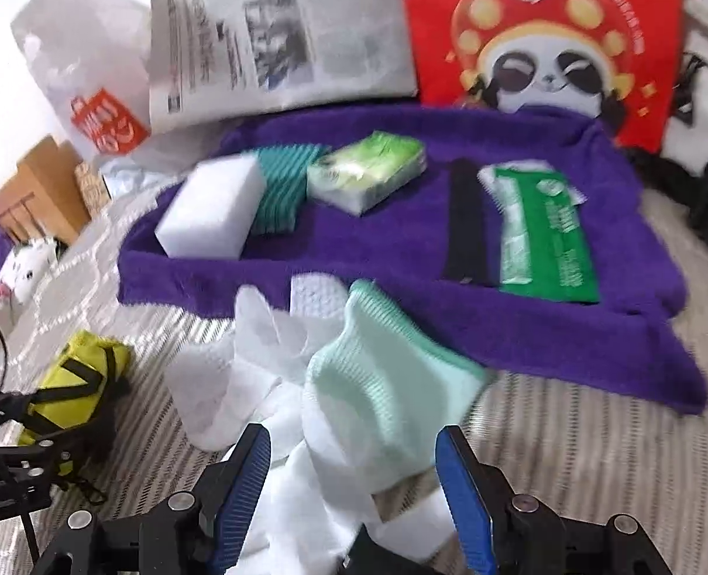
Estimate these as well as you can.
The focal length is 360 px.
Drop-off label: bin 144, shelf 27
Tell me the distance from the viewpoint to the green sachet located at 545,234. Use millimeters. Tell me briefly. Somewhere near 190 millimetres.
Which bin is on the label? The label says bin 144.
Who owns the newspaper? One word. Unknown
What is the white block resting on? The purple cloth
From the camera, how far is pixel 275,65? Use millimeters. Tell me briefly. Looks like 304 millimetres.
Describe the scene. A purple cloth is spread on a striped, light-colored surface, holding several small items such as a white block and a green packet. White and mint green cloths lie in front of it, near the blue-padded gripper fingers. Behind it are a newspaper, a plastic bag and a red item with a cartoon panda face.
